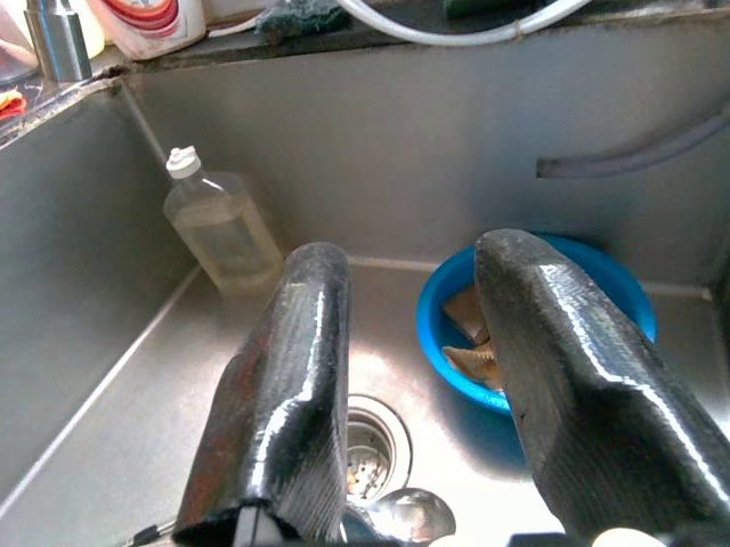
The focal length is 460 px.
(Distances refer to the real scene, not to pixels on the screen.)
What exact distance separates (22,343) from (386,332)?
1.022 ft

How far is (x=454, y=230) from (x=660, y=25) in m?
0.206

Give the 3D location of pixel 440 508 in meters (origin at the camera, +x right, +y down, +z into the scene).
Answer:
(0.052, 0.163, 0.301)

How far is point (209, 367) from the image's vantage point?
17.63 inches

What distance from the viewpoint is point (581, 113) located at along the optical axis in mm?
298

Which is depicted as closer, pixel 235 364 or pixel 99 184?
pixel 235 364

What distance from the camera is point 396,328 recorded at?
1.406ft

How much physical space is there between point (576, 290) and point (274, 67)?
1.159ft

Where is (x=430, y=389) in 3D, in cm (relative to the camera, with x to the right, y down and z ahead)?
(5.6, 10.3, 37.7)

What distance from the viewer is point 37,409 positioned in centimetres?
39.8

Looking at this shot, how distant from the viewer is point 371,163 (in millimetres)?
390

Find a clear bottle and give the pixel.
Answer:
(222,222)

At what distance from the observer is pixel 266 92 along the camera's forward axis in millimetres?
383

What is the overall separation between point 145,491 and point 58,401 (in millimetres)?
127

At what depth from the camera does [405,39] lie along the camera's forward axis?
0.971 feet

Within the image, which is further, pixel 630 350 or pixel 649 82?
pixel 649 82

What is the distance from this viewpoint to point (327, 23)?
328 millimetres

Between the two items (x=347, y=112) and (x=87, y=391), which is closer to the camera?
(x=347, y=112)
